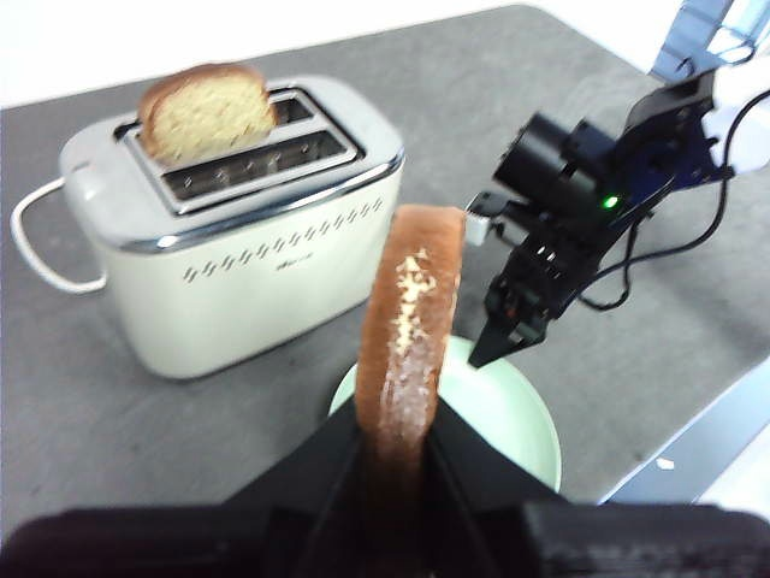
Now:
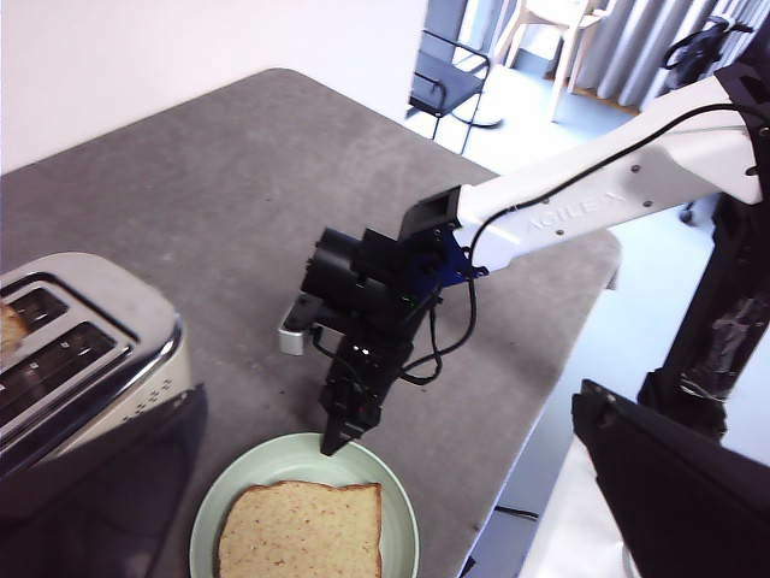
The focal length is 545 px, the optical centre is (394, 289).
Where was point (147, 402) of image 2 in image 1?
[358, 212]
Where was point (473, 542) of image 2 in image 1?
[634, 469]
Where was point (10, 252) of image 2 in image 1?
hidden
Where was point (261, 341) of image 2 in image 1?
hidden
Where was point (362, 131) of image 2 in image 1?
[599, 71]
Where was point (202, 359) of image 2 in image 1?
hidden
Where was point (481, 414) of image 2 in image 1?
[671, 357]
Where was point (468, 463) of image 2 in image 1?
[644, 396]
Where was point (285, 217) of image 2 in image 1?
[502, 131]
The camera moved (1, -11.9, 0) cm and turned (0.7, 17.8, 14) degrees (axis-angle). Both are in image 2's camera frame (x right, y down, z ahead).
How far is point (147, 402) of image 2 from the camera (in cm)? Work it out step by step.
Same point in image 1: (358, 212)
Lens distortion: small
With the camera's turn undone = (358, 212) rotated by (-0.7, -17.8, -14) degrees = (162, 247)
Disparity in y = 247 - 402 = -155 px
Pixels from centre = 247 - 289 = -42 px
Depth = (focal length * move down - pixels from centre * move ahead) / disparity = (545 * (-11.9) - (-42) * 0) / (-155) = (-6485.5 - 0) / (-155) = -6485.5 / (-155) = 41.8 cm
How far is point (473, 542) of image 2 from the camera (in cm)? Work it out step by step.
Same point in image 1: (634, 469)
Lens distortion: small
With the camera's turn undone = (634, 469) rotated by (-0.7, -17.8, -14) degrees = (486, 421)
Disparity in y = 421 - 542 = -121 px
Pixels from centre = 421 - 289 = 132 px
Depth = (focal length * move down - pixels from centre * move ahead) / disparity = (545 * (-11.9) - 132 * 0) / (-121) = (-6485.5 - 0) / (-121) = -6485.5 / (-121) = 53.6 cm
